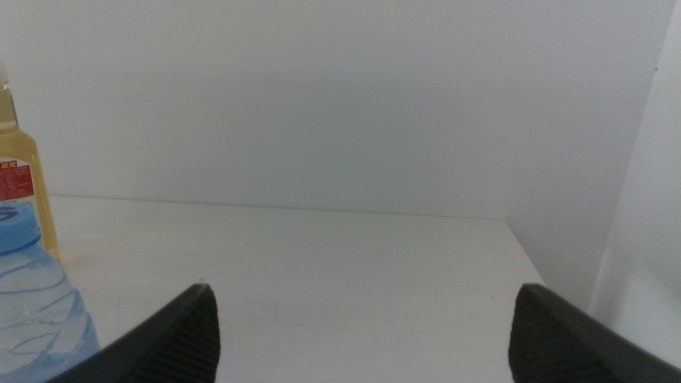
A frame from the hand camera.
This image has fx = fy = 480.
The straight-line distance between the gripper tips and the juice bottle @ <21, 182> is 39.9cm.
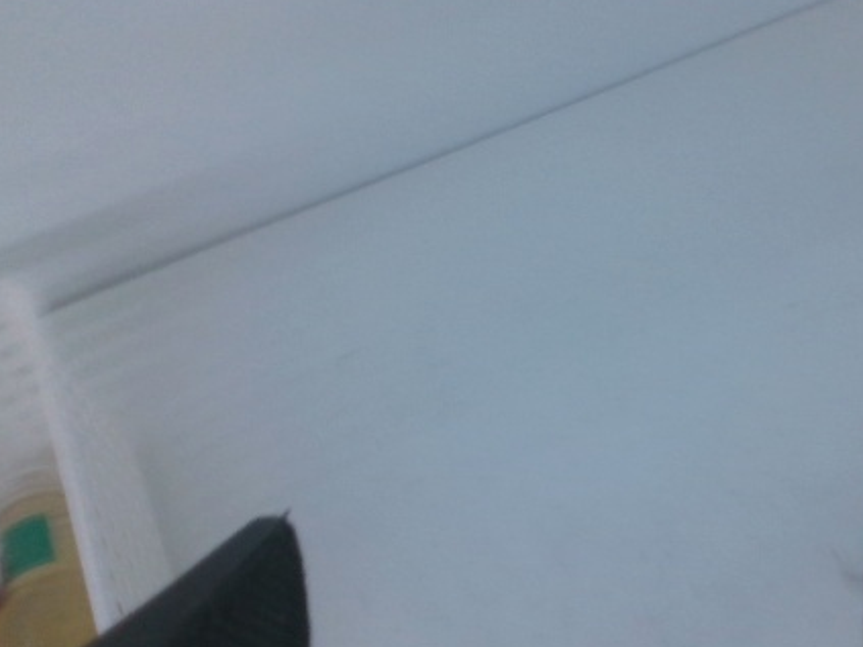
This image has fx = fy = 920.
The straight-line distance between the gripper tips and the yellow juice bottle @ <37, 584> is 41.6cm.
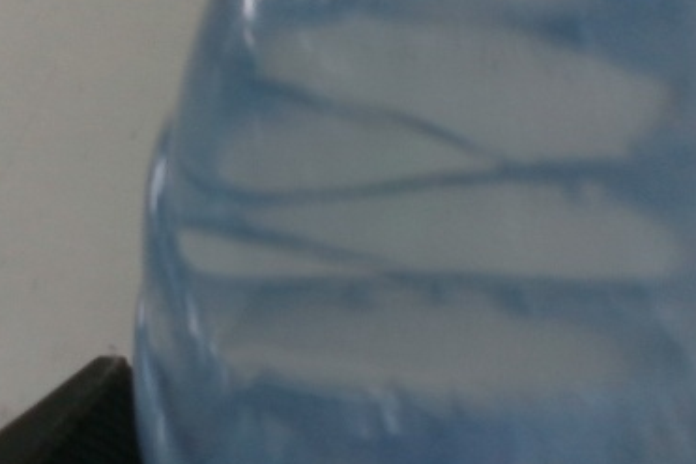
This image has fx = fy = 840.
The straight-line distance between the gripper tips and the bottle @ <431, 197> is 13.0cm.
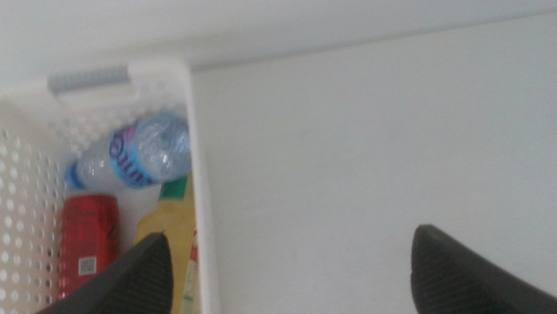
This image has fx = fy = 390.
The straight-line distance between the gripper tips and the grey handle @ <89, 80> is 31.5cm.
